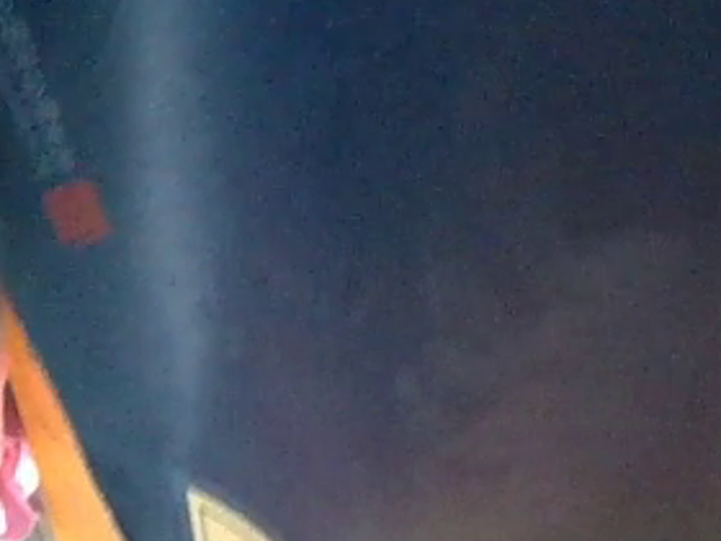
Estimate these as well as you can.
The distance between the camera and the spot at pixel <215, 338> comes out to 10.8 centimetres.
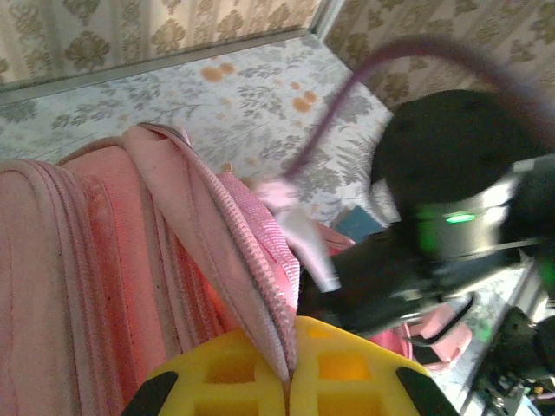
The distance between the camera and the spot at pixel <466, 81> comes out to 69.1 centimetres.
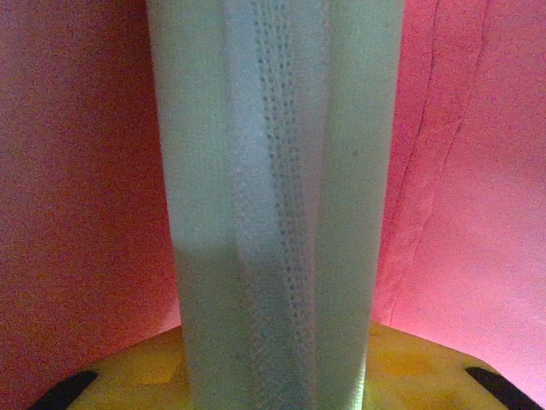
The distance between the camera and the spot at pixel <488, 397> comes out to 5.4 centimetres.
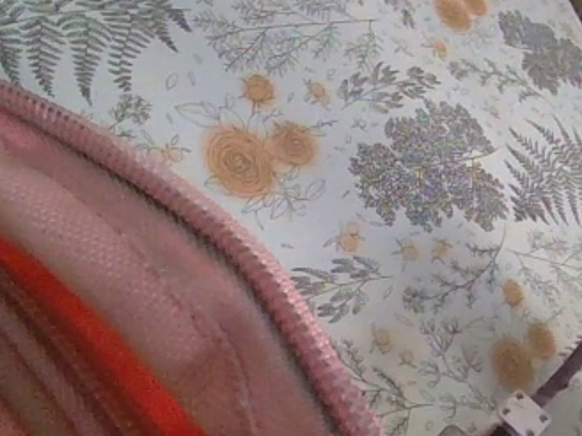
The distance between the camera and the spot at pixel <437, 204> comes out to 46.9 centimetres.
